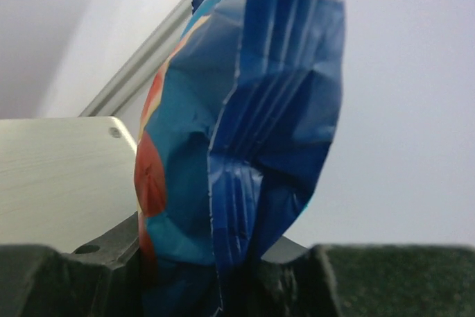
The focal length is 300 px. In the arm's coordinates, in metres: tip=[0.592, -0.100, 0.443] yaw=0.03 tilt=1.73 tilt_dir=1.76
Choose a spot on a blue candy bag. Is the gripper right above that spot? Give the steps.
Blue candy bag: at (239, 118)
Spot straight below the gripper: (91, 264)
Offset right in the image ≈ -0.045 m, ignoring height (the point only appears right of the landing spot because of the viewpoint)
Offset up in the image ≈ -0.053 m, ignoring height (the point only appears above the landing spot because of the viewpoint)
Image right, in the arm's axes = (cos(yaw), sin(yaw)) = (cos(0.03), sin(0.03)) = (1.000, 0.030)
Image up, in the arm's axes = (-sin(yaw), cos(yaw)) = (-0.030, 1.000)
Move = offset right × image right + offset up × image up = -0.045 × (1.000, 0.030) + (-0.053) × (-0.030, 1.000) = (-0.043, -0.054) m
Target = tip + move = (0.592, -0.100) + (-0.043, -0.054) = (0.549, -0.154) m
Length of the move = √((-0.043)² + (-0.054)²) = 0.069 m
Lined up (within 0.02 m)? 0.069 ≥ 0.02, so no
